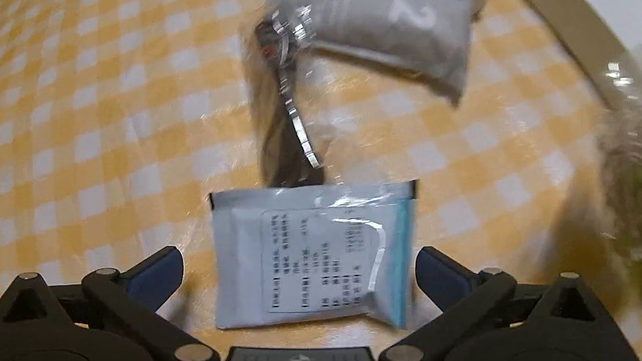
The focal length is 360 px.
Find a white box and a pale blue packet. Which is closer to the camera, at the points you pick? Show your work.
White box: pixel (558, 0), depth: about 20.0 cm
Pale blue packet: pixel (315, 258), depth: about 15.0 cm
Compare the depths: 15.0 < 20.0
Closer: pale blue packet
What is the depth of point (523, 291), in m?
0.081
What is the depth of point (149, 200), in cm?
18.6
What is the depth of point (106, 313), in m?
0.073
